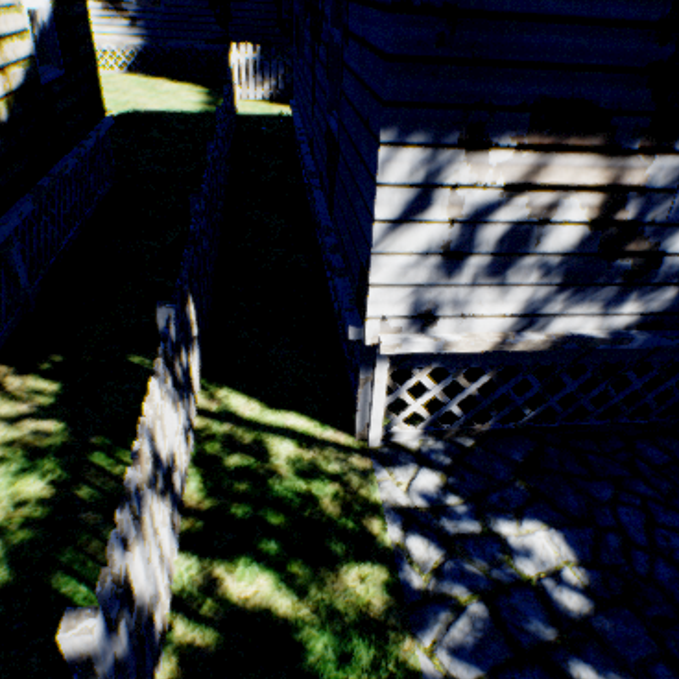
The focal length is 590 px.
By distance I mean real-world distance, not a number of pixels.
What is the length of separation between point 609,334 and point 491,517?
1691 millimetres

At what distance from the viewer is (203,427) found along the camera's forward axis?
508 centimetres

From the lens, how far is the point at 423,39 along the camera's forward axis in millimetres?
3485

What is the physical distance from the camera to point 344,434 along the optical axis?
16.6 ft

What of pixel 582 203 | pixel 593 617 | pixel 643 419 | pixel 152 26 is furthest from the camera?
pixel 152 26

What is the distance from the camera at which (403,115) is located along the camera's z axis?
12.0 feet

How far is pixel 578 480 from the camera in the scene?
4656 millimetres

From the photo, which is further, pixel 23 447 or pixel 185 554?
pixel 23 447

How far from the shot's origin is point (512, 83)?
12.0 ft

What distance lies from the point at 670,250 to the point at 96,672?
4410 mm

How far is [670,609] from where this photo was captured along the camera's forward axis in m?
3.61

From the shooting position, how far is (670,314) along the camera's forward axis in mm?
4603

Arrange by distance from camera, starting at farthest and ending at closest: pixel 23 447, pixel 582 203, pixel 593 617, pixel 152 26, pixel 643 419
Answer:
pixel 152 26
pixel 643 419
pixel 23 447
pixel 582 203
pixel 593 617

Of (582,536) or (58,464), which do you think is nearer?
(582,536)

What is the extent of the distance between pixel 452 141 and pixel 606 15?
41.6 inches

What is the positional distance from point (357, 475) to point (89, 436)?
88.8 inches

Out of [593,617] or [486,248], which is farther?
[486,248]

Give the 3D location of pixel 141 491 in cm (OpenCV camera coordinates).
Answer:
(-99, 78, 294)

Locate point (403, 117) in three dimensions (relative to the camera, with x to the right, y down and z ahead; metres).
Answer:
(0.39, -1.31, 3.67)

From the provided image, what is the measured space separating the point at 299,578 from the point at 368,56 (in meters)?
3.47

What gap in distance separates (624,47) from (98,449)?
462cm

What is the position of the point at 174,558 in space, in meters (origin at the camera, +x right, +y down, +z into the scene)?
(-1.07, 1.44, 3.75)

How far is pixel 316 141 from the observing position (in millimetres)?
8069
